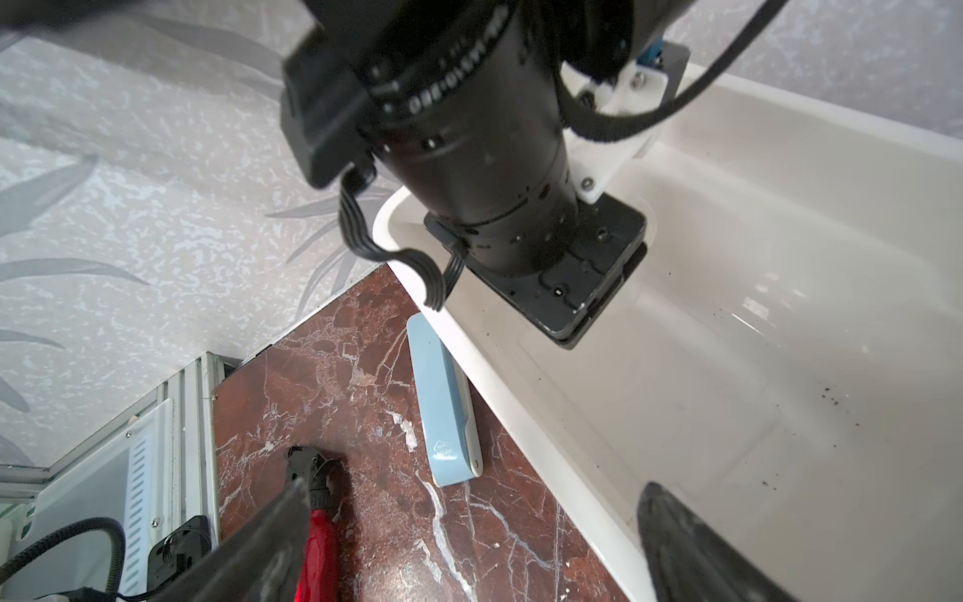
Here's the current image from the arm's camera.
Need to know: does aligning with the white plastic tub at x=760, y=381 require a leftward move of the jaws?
no
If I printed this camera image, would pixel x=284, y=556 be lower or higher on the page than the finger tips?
Pixel x=284, y=556 is lower in the camera image.
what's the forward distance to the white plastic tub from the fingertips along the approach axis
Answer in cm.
Estimated 15.8 cm.
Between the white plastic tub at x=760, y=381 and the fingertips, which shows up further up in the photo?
In the photo, the white plastic tub at x=760, y=381 appears further up.
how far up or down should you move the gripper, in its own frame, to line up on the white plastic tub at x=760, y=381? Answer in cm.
Move the gripper 9.2 cm down.
